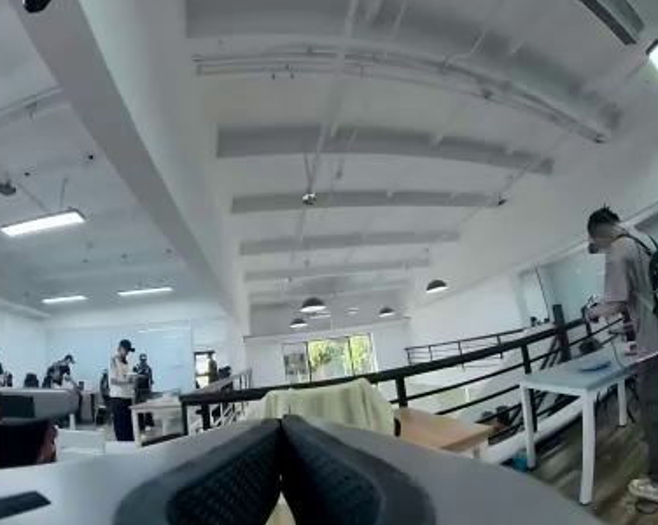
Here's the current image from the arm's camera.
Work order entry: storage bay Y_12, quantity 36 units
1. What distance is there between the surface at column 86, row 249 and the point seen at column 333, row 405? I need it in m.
Looks like 6.17 m.
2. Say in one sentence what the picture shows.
The picture shows a bright, white-walled indoor workspace with people standing at tables, seen from behind a dark gripper.
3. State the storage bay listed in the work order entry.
The storage bay listed is Y_12.
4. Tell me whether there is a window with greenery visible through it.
Yes, there is.
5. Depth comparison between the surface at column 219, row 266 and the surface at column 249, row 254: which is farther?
The surface at column 249, row 254, I'd say.
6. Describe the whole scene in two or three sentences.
A wide-angle view shows a large white room with exposed ceiling beams, hanging lamps and black railings. Several people stand around tables, some at the left and one at the right wearing a backpack. Dark gripper fingers are visible at the bottom, with a pale yellowish-green fabric item just beyond them.
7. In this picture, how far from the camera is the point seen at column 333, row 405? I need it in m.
About 0.66 m.
